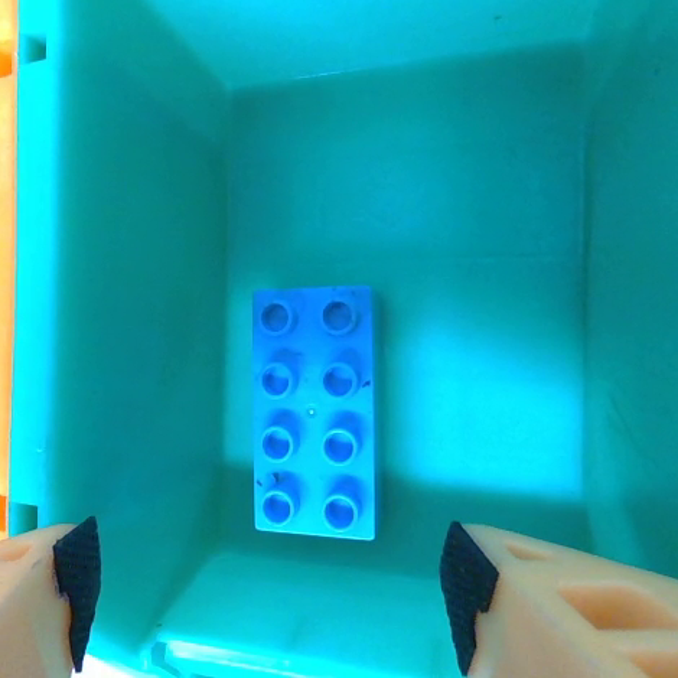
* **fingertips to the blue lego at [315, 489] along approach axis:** 43 mm.
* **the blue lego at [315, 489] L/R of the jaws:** Right.
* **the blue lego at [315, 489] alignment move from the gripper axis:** 12 mm right / 23 mm down.
